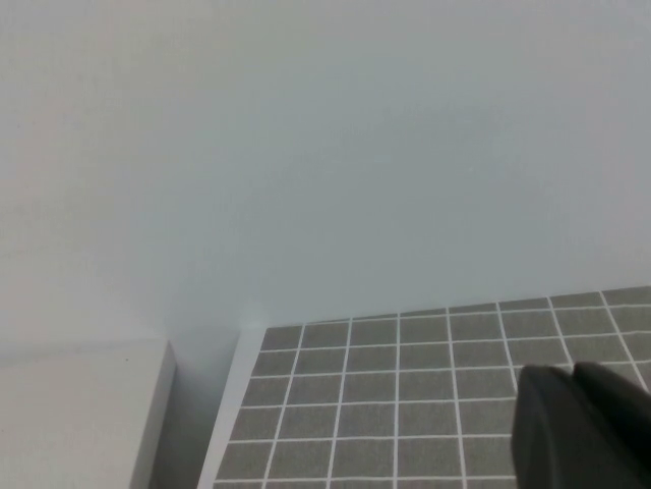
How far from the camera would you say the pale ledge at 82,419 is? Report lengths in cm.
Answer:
~57 centimetres
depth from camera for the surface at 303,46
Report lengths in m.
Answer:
~0.49 metres
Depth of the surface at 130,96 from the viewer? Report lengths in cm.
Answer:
~52 centimetres
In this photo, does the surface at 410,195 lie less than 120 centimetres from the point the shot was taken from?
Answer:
Yep
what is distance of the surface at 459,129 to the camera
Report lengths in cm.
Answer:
~51 centimetres
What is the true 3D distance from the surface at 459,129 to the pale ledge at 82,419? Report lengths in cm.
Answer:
~43 centimetres
